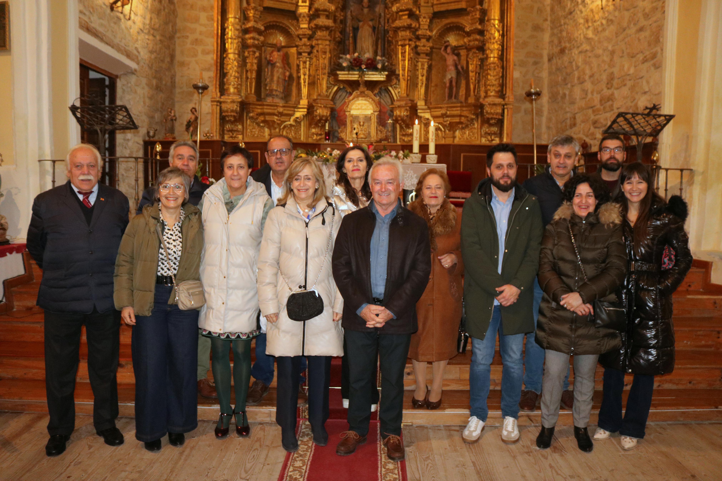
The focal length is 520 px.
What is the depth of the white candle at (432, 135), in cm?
628.1
